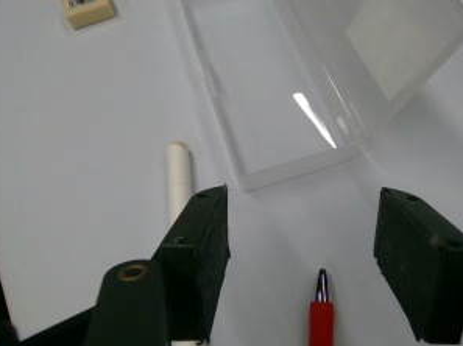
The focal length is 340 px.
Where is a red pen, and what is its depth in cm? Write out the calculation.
Location: (320, 328)
Opposite edges: (309, 321), (334, 321)
Apparent size = 334 - 309 = 25 px
Physical size ≈ 1.2 cm
Distance from the camera = focal length * physical size / apparent size = 340 * 1.2 / 25 = 16.3 cm
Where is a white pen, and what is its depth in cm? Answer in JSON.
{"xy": [180, 187], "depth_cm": 18.6}
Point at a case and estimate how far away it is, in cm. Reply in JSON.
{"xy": [306, 94], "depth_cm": 22.1}
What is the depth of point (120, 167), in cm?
20.2
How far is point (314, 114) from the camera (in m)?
0.214
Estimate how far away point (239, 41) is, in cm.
24.3
